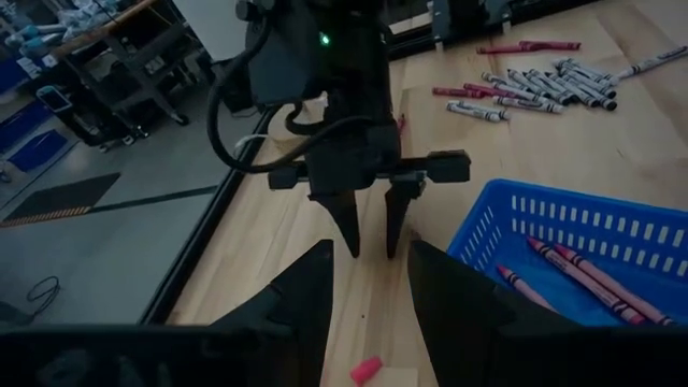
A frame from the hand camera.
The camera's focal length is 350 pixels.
> Picture the camera frozen in place: which way must the blue tray seen at (x=629, y=235) move to reach the horizontal centre of the image?
Left.
> To get to the blue tray seen at (x=629, y=235), what vertical direction in the photo does the pink crayon seen at (x=650, y=312) need to move in?
Up.
> Going sideways, which direction moves the gripper away from the pink crayon seen at (x=650, y=312): right or left?
Left.
